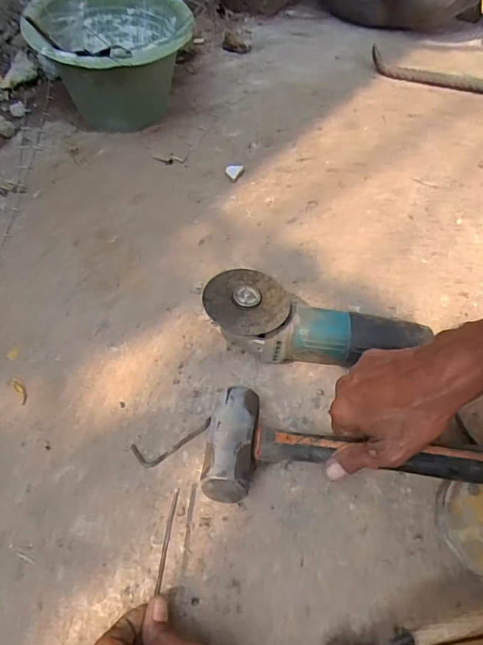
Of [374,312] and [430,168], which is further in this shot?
[430,168]

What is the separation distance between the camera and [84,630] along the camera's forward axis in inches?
15.72

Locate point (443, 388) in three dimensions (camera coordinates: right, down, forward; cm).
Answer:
(15.6, 5.1, 36.0)

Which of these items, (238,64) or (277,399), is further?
(238,64)

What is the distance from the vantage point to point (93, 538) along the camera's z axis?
0.44 meters

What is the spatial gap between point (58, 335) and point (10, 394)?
0.296 ft

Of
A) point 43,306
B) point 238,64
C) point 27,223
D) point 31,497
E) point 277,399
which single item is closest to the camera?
point 31,497

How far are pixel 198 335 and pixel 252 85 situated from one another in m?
0.62

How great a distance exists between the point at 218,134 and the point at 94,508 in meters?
0.66

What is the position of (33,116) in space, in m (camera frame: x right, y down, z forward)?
(-0.383, -0.380, 0.834)

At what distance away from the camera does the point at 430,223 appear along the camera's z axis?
28.53 inches

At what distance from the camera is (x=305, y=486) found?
48.1cm

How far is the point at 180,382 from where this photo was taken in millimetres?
541

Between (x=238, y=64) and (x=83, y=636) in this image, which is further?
(x=238, y=64)

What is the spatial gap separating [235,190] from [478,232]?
39.0cm

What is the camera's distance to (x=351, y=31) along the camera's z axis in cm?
110.0

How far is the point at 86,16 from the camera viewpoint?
82.1cm

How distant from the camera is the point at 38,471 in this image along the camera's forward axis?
476 millimetres

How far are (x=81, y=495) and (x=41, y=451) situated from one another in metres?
0.07

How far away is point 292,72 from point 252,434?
2.756 feet

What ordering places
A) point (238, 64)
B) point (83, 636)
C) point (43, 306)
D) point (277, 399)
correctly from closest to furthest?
point (83, 636) < point (277, 399) < point (43, 306) < point (238, 64)

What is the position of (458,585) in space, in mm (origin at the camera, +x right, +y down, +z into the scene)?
(200, 243, 437)

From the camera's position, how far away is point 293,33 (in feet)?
3.64
